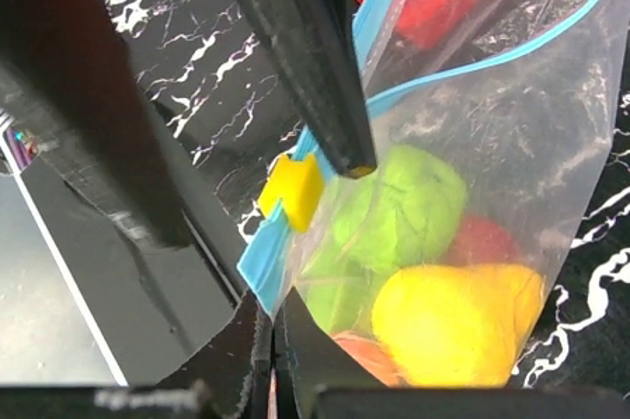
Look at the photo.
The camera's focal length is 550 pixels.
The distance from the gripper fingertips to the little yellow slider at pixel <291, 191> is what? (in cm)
I estimate 4.8 centimeters.
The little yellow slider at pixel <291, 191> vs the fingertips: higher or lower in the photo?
In the photo, the little yellow slider at pixel <291, 191> appears higher than the fingertips.
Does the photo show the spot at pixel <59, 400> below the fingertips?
Yes.
